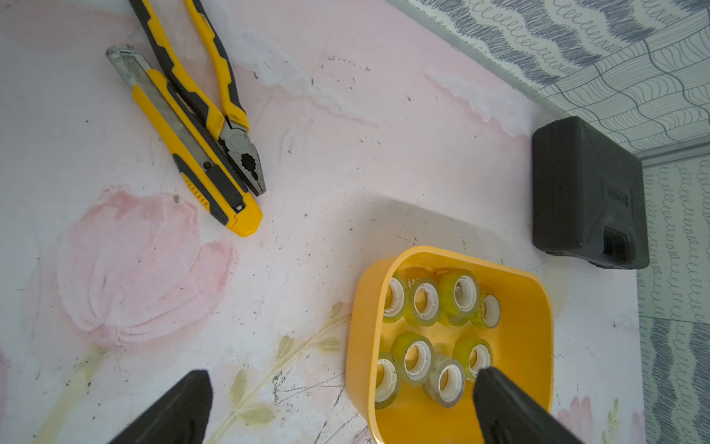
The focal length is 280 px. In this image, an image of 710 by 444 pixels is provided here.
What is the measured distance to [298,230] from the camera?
0.26 metres

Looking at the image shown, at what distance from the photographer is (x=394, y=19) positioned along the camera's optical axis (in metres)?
0.36

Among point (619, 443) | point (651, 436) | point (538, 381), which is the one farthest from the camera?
point (651, 436)

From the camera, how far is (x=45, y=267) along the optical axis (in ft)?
0.58

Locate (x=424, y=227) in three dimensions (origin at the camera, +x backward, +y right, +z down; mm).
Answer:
(-342, 82, 6)

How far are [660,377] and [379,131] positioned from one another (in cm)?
80.0

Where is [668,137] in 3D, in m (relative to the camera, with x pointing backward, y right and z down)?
(-0.634, 0.670, -0.167)

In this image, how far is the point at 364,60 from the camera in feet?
1.07

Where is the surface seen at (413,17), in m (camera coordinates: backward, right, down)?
(-0.392, 0.078, -0.261)

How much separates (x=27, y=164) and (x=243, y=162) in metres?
0.14

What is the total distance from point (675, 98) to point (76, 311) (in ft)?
2.81

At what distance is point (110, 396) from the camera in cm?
18.4

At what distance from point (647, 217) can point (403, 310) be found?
760mm

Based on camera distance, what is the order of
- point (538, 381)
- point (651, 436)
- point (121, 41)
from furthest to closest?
point (651, 436), point (538, 381), point (121, 41)

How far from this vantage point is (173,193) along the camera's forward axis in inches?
8.52

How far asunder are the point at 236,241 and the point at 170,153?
0.269 feet

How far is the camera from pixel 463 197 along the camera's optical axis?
38.2 centimetres

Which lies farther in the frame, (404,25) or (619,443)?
(619,443)

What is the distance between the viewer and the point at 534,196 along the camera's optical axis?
0.46 meters

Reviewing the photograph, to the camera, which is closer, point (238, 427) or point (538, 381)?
point (238, 427)

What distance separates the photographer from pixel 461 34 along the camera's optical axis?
43.4 centimetres

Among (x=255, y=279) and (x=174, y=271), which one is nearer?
(x=174, y=271)

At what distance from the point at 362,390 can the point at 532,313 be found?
246 mm
